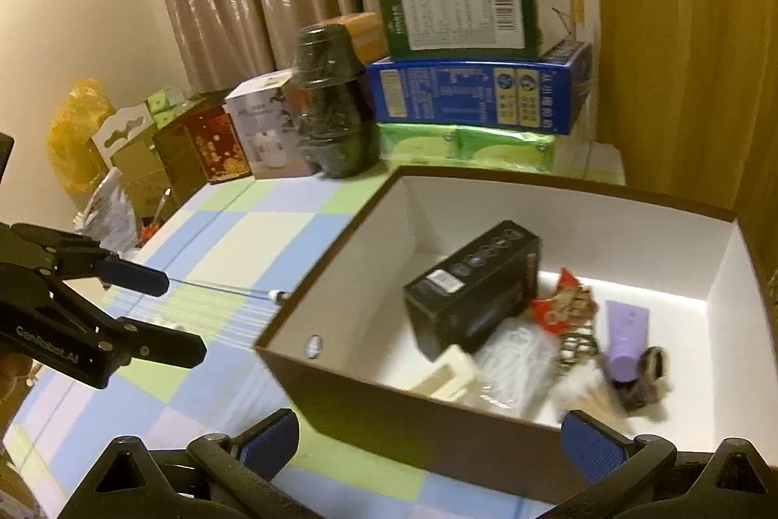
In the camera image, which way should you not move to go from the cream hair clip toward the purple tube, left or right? left
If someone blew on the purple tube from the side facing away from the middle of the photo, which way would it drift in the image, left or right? left
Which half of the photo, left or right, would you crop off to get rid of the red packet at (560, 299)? right
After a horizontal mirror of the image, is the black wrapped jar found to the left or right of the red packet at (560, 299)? right
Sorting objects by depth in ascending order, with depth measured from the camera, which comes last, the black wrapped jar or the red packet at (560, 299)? the black wrapped jar
